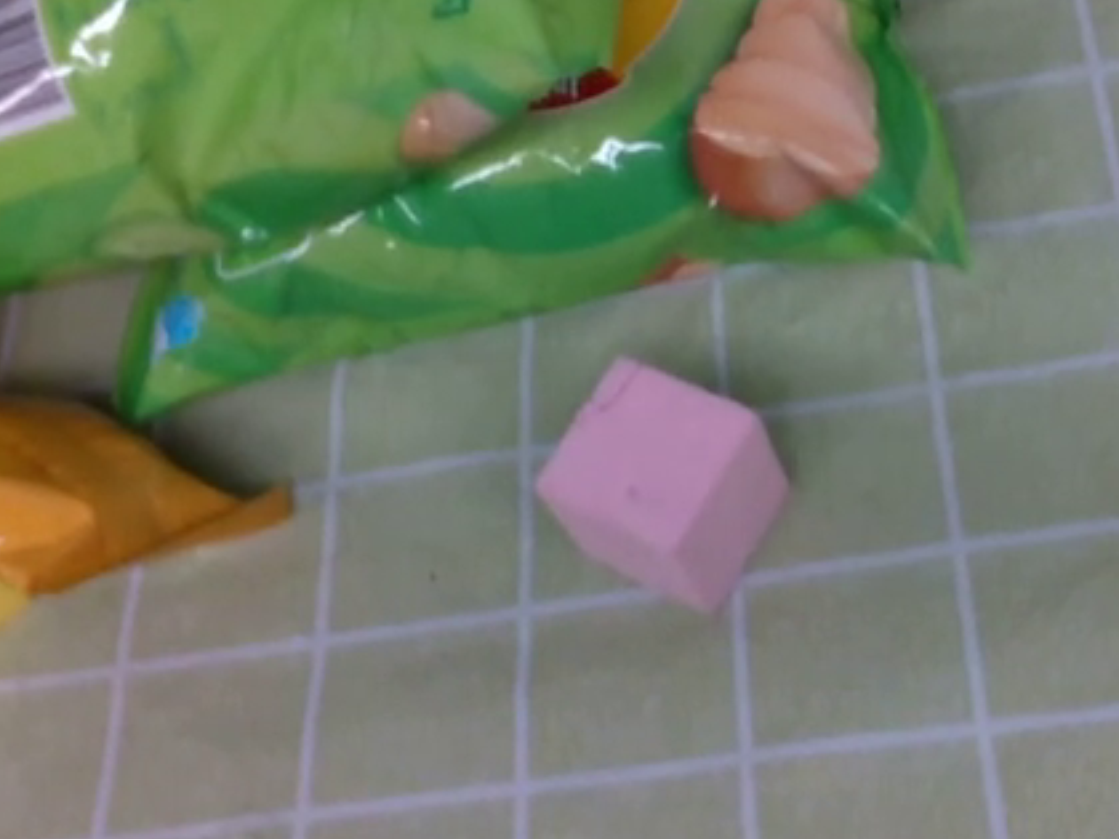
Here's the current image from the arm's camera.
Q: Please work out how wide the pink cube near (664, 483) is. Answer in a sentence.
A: It's about 48 mm across.
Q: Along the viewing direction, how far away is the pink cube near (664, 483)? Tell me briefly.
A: Depth: 321 mm.
